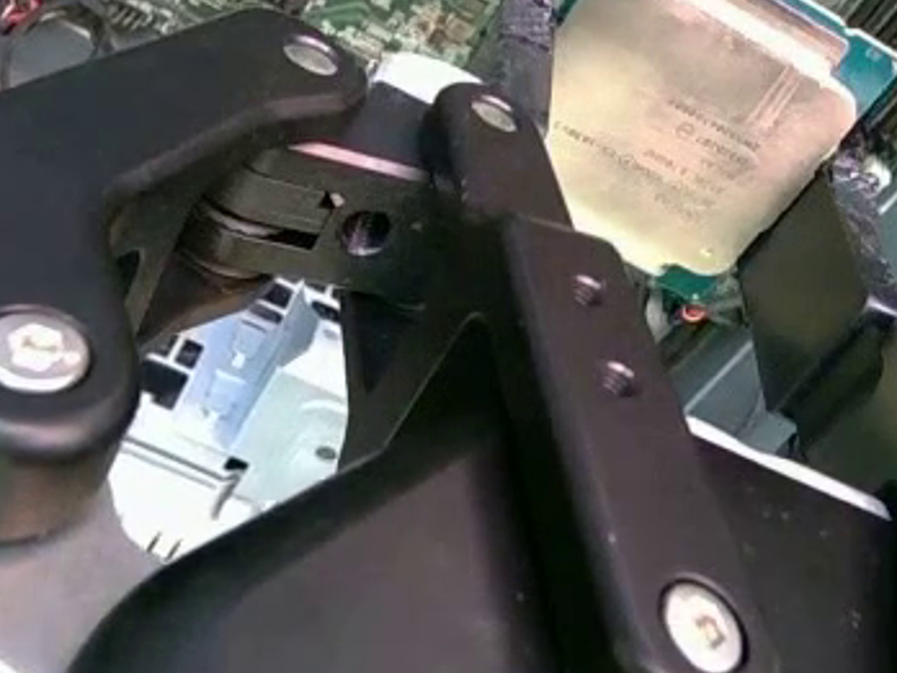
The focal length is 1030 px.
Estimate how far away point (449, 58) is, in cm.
30.8
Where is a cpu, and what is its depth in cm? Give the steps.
Location: (712, 99)
Endpoints: (557, 27), (803, 182)
Size in pixels = √((803 − 557)² + (182 − 27)²) = 291 px
True size ≈ 4.2 cm
Distance from the camera = focal length × true size / size in pixels = 1030 × 4.2 / 291 = 14.9 cm
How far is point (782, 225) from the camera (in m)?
0.15
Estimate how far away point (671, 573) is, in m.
0.06
